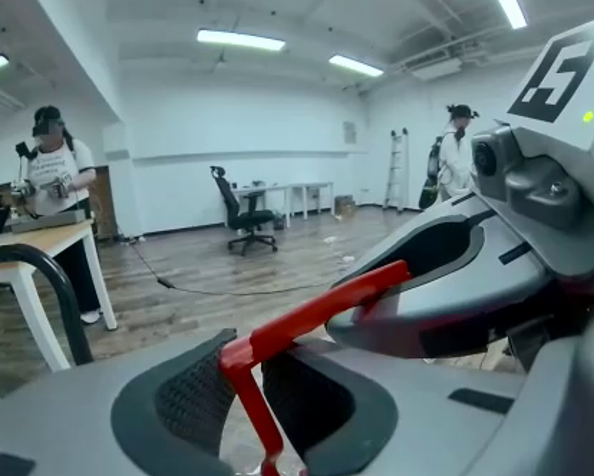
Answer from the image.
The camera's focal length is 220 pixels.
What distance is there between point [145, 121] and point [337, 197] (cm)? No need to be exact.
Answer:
444 centimetres.
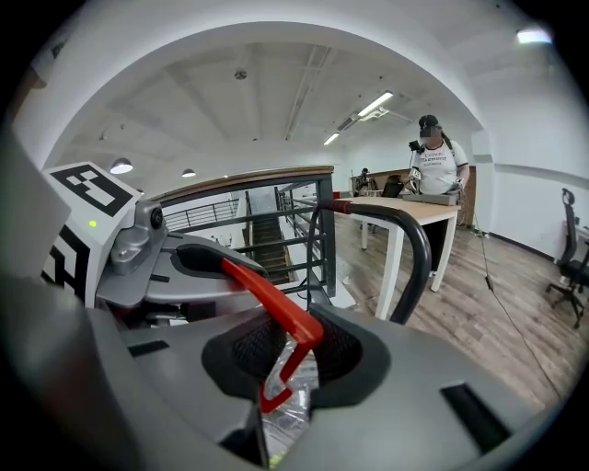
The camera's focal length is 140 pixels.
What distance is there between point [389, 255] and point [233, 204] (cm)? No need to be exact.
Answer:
696 centimetres.
